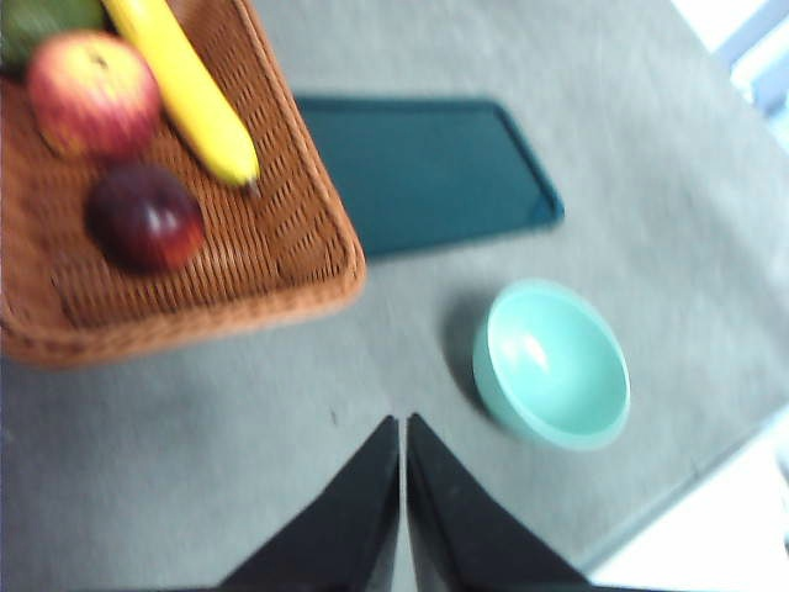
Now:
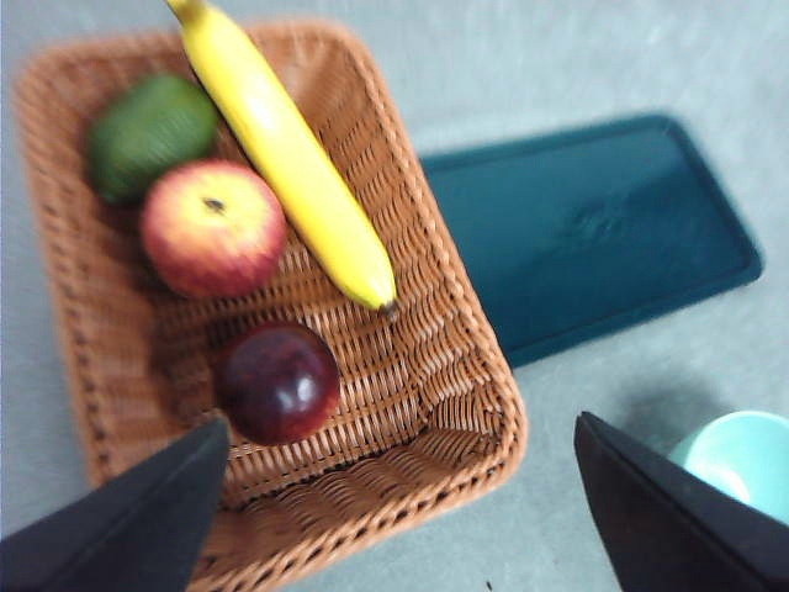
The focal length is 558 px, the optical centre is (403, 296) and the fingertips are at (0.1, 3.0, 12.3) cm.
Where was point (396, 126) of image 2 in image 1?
[265, 47]
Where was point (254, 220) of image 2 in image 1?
[133, 80]
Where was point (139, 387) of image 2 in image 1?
[16, 221]
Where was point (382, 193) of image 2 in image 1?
[252, 102]
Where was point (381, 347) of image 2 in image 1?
[245, 227]
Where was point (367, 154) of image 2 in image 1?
[240, 72]
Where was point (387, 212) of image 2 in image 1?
[256, 117]
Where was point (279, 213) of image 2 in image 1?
[156, 84]
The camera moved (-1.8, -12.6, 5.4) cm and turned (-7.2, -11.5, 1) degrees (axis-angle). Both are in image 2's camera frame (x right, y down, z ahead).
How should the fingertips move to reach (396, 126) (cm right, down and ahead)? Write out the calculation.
Match in image 1: (265, 47)
Lens distortion: small
Corrected for the turn = (265, 47) rotated by (7.2, 11.5, -1) degrees = (370, -32)
Parallax in y = -32 - 126 = -158 px
Pixels from centre = -32 - 296 = -328 px
Depth = (focal length * move down - pixels from centre * move ahead) / parallax = (558 * (-12.6) - (-328) * 5.4) / (-158) = (-7030.8 - (-1771.2)) / (-158) = -5259.6 / (-158) = 33.3 cm
Right of the camera = (x - centre x) * depth / focal length = (396 - 403) * 33.3 / 558 = -0.4 cm
Down from the camera = (y - centre y) * depth / focal length = (126 - 296) * 33.3 / 558 = -10.1 cm
From the fingertips = (right, down, depth) - fingertips = (-0.4, -10.1, 33.3) - (0.1, 3.0, 12.3) = (-0.5, -13.1, 21.0) cm
If I closed now, would that point be between the fingertips? no
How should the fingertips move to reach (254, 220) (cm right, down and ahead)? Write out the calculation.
Match in image 1: (133, 80)
Lens distortion: small
Corrected for the turn = (133, 80) rotated by (7.2, 11.5, -1) degrees = (246, 18)
Parallax in y = 18 - 220 = -202 px
Pixels from centre = 18 - 296 = -278 px
Depth = (focal length * move down - pixels from centre * move ahead) / parallax = (558 * (-12.6) - (-278) * 5.4) / (-202) = (-7030.8 - (-1501.2)) / (-202) = -5529.6 / (-202) = 27.4 cm
Right of the camera = (x - centre x) * depth / focal length = (254 - 403) * 27.4 / 558 = -7.3 cm
Down from the camera = (y - centre y) * depth / focal length = (220 - 296) * 27.4 / 558 = -3.7 cm
From the fingertips = (right, down, depth) - fingertips = (-7.3, -3.7, 27.4) - (0.1, 3.0, 12.3) = (-7.4, -6.7, 15.1) cm
If I closed now, would that point be between the fingertips? no
